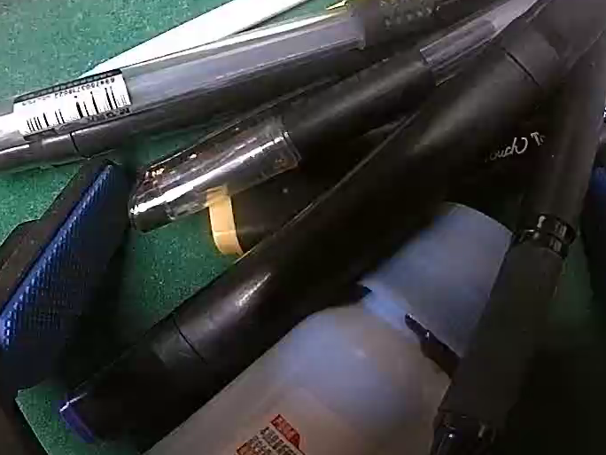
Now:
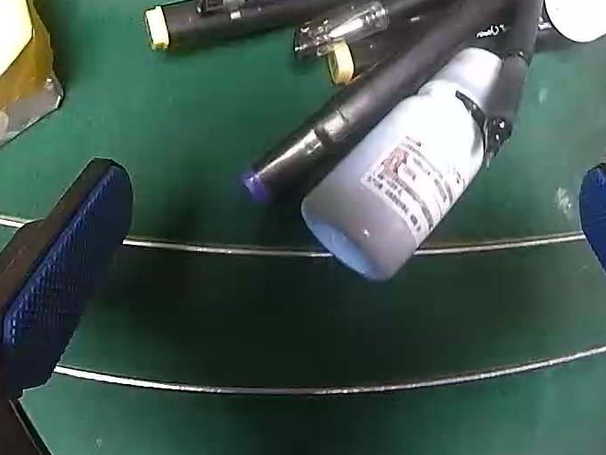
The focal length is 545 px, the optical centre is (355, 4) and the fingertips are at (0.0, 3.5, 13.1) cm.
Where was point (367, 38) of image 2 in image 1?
[269, 182]
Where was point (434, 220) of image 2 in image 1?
out of view
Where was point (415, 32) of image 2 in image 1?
[344, 173]
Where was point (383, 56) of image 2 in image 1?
[290, 217]
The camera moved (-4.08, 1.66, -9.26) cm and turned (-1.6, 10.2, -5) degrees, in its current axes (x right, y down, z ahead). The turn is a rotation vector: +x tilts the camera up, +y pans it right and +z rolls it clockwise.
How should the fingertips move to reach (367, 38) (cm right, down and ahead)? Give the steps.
In image 1: (269, 182)
Lens distortion: small
Corrected for the turn = (269, 182) rotated by (1.6, -10.2, 5) degrees = (151, 161)
Parallax in x = 151 - 367 = -216 px
Pixels from centre = 151 - 355 = -204 px
Depth = (focal length * move right - pixels from centre * move ahead) / parallax = (545 * (-4.08) - (-204) * (-9.26)) / (-216) = (-2223.6 - 1889.04) / (-216) = -4112.64 / (-216) = 19.0 cm
Right of the camera = (x - centre x) * depth / focal length = (367 - 355) * 19.0 / 545 = 0.4 cm
Down from the camera = (y - centre y) * depth / focal length = (38 - 4) * 19.0 / 545 = 1.2 cm
From the fingertips = (right, down, depth) - fingertips = (0.4, 1.2, 19.0) - (0.0, 3.5, 13.1) = (0.4, -2.3, 5.9) cm
Between the fingers? no
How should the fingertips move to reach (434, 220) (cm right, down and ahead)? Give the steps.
In image 1: out of view, so can't triangulate
Estimated depth ≈ 14.3 cm
Right of the camera ≈ 2.2 cm
Down from the camera ≈ 6.0 cm
From the fingertips = (right, down, depth) - fingertips = (2.2, 6.0, 14.3) - (0.0, 3.5, 13.1) = (2.2, 2.5, 1.2) cm
Between the fingers? no
